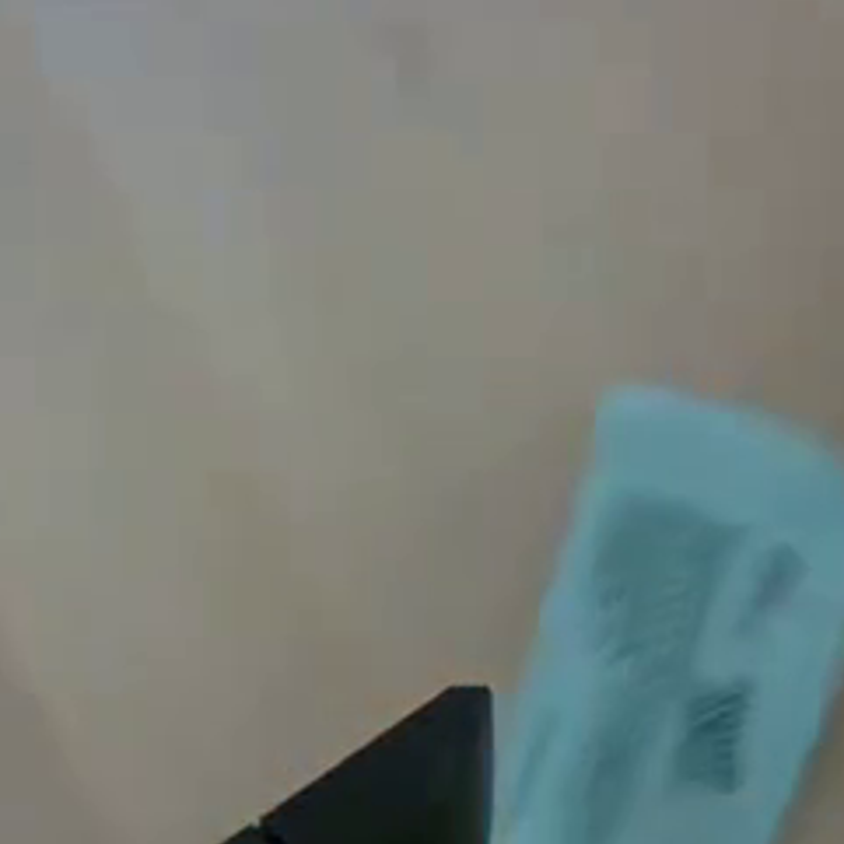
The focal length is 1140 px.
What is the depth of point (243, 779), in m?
0.15
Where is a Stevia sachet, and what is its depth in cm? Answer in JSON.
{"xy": [688, 670], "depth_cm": 13.1}
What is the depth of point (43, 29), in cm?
14.2
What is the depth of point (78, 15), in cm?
14.1
